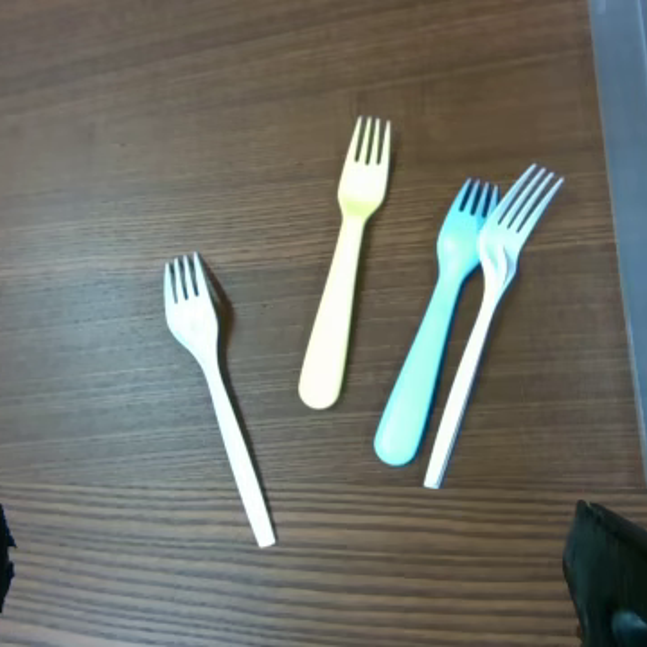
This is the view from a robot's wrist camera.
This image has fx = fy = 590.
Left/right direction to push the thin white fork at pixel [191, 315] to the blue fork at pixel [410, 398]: right.
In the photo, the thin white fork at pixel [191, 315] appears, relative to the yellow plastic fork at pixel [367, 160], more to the left.
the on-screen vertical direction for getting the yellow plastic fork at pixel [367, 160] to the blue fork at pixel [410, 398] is down
